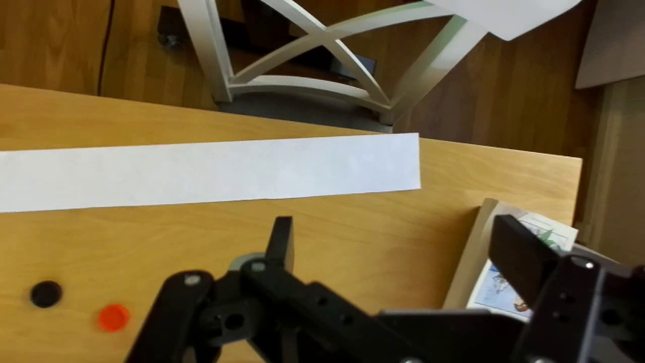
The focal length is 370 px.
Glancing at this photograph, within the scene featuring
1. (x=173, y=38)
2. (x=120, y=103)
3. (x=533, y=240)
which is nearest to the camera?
(x=533, y=240)

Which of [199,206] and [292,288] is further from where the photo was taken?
[199,206]

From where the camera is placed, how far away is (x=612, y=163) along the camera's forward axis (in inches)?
51.31

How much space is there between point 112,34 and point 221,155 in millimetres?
907

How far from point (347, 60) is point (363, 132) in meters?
0.15

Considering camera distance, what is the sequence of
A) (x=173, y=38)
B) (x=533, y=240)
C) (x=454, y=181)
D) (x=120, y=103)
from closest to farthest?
(x=533, y=240), (x=120, y=103), (x=454, y=181), (x=173, y=38)

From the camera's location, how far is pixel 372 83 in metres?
0.63

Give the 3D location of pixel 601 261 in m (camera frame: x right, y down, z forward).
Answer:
(0.636, 0.179, 0.849)

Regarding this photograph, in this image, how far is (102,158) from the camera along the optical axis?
1.474ft

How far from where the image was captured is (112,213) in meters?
0.45

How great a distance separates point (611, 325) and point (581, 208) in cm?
155.4

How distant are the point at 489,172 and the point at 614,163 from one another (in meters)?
1.12

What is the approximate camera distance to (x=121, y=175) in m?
0.45

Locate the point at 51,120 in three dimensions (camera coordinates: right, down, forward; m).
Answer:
(-0.326, -0.075, 0.442)

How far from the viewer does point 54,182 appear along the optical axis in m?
0.44

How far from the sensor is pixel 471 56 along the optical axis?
128.4 centimetres

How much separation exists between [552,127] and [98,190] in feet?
4.71

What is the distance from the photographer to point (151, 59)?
3.672 feet

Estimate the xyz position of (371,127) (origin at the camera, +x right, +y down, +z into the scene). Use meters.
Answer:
(0.096, -0.113, 0.747)

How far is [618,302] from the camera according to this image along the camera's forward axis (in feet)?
0.36

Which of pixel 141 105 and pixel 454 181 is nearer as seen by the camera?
pixel 141 105

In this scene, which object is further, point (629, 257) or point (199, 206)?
point (629, 257)
